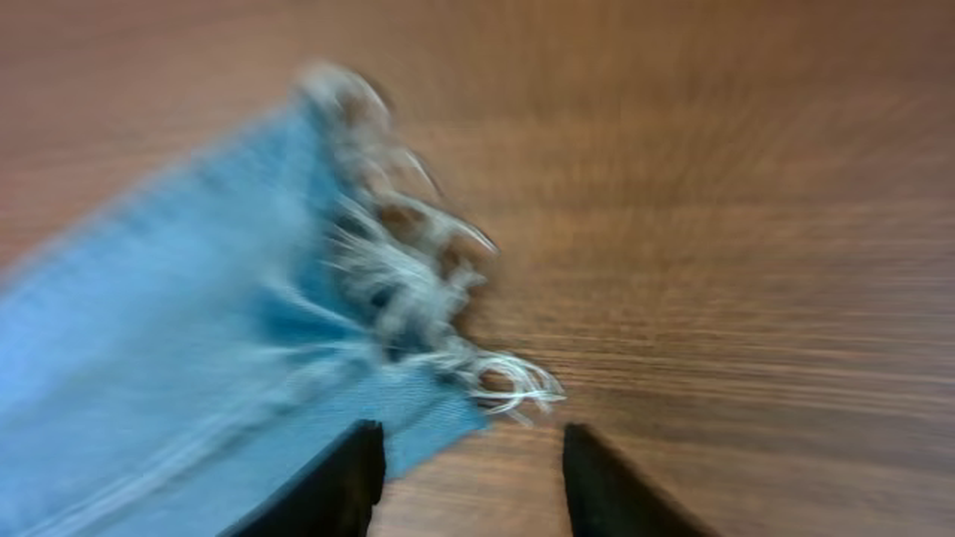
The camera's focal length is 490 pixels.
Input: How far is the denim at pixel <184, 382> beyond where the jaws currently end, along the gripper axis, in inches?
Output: Still 3.0 in.
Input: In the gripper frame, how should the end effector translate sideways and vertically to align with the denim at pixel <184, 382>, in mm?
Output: The gripper should go 110 mm left and 45 mm down.
